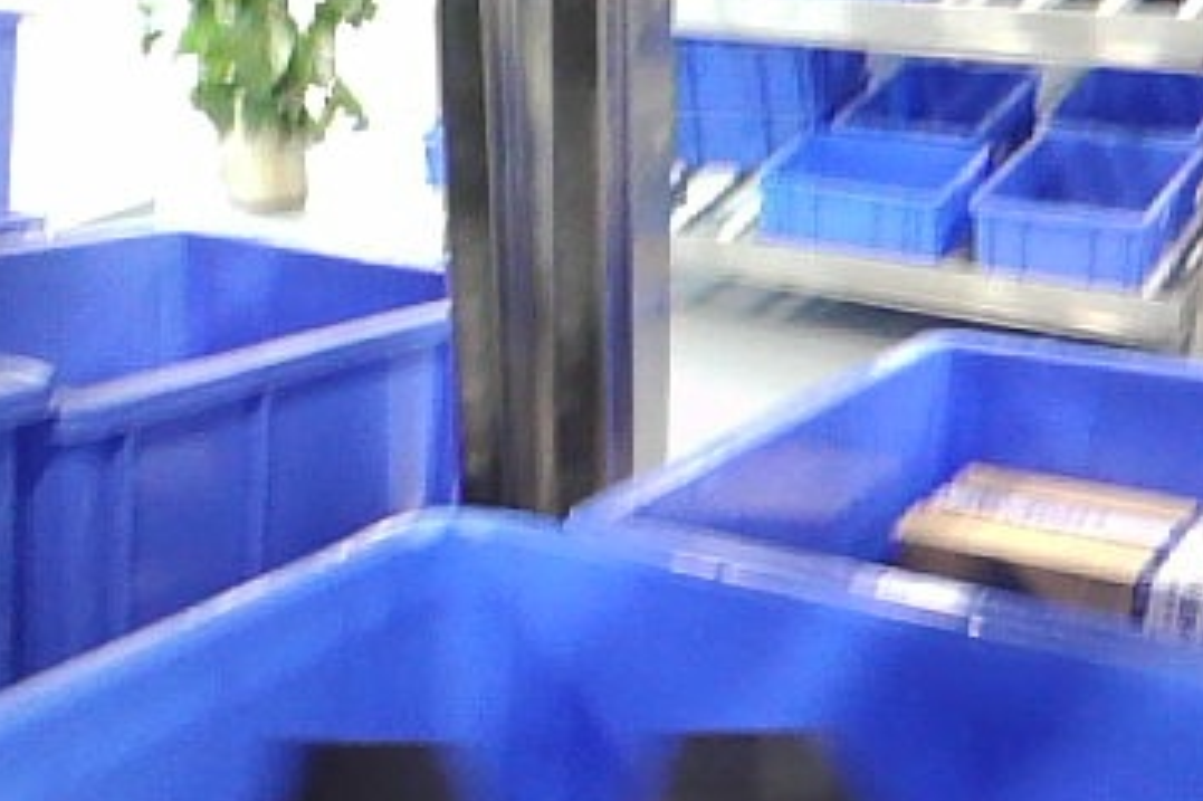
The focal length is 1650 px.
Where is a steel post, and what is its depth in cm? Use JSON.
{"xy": [547, 118], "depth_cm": 87.2}
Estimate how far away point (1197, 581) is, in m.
0.752
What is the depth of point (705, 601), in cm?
55.6
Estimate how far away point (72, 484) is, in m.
0.709
